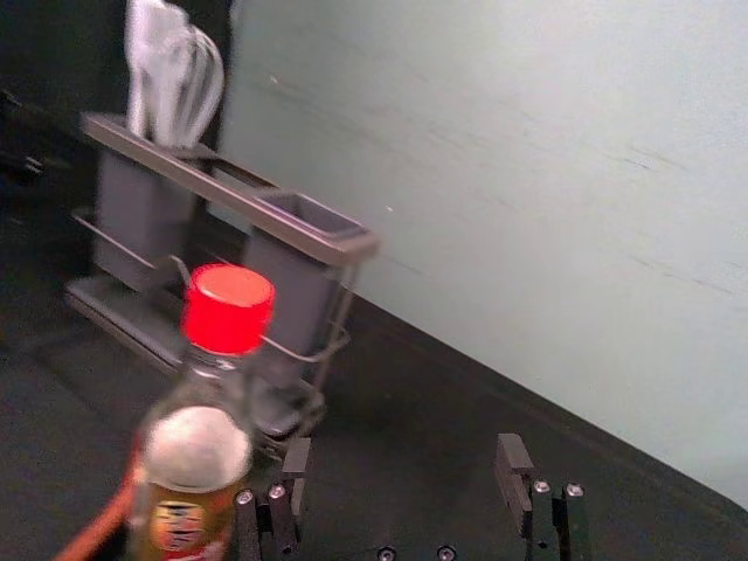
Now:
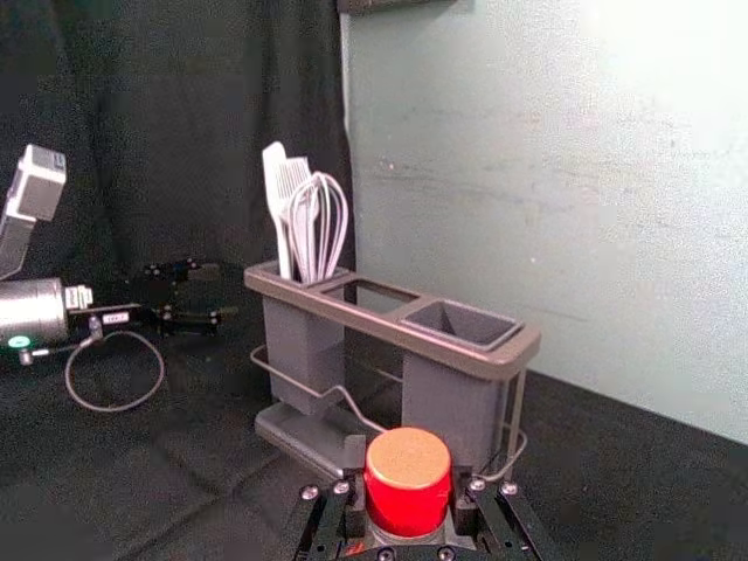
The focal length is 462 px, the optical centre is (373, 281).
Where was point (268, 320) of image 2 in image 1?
[105, 178]
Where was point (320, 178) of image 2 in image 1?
[199, 33]
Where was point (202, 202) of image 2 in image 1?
[37, 46]
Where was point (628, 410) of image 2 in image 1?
[436, 344]
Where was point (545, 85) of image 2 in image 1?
[438, 45]
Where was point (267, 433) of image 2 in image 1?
[80, 302]
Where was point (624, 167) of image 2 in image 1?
[484, 143]
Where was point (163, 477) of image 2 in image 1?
out of view
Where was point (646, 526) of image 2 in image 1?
[427, 428]
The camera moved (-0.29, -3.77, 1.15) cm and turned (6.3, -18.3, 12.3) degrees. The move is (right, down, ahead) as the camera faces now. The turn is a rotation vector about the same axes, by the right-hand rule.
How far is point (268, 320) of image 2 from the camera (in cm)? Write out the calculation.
In image 1: (105, 178)
Lens distortion: small
Corrected for the turn = (105, 178) rotated by (-6.3, 18.3, -12.3) degrees = (269, 276)
Disparity in y = 276 - 320 = -44 px
Pixels from centre = 276 - 281 = -5 px
Depth = (focal length * move down - pixels from centre * move ahead) / disparity = (462 * (-3.77) - (-5) * 1.15) / (-44) = (-1741.74 - (-5.75)) / (-44) = -1735.99 / (-44) = 39.5 cm
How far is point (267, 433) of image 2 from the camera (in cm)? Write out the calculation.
In image 1: (80, 302)
Lens distortion: small
Corrected for the turn = (80, 302) rotated by (-6.3, 18.3, -12.3) degrees = (268, 388)
Disparity in y = 388 - 433 = -45 px
Pixels from centre = 388 - 281 = 107 px
Depth = (focal length * move down - pixels from centre * move ahead) / disparity = (462 * (-3.77) - 107 * 1.15) / (-45) = (-1741.74 - 123.05) / (-45) = -1864.79 / (-45) = 41.4 cm
